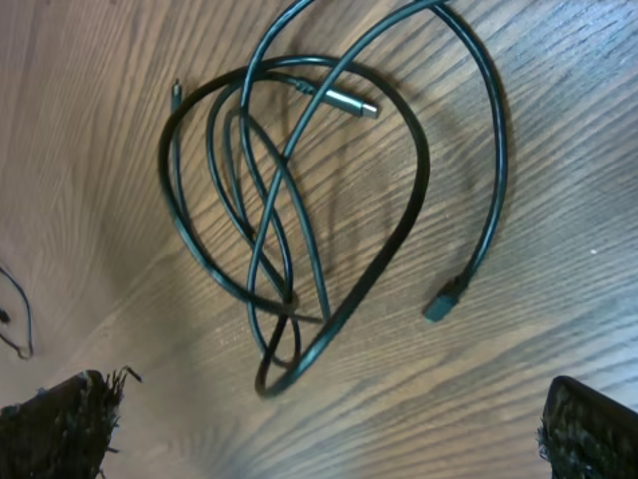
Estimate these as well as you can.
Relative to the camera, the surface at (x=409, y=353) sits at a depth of 25.7 cm.
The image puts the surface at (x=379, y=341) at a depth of 26.7 cm.
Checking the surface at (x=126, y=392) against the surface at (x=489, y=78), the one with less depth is the surface at (x=489, y=78).
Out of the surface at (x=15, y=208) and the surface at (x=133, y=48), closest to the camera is the surface at (x=133, y=48).
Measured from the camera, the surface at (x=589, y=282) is 18.2 cm away.
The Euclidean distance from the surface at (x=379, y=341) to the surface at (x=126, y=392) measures 41.9 cm.
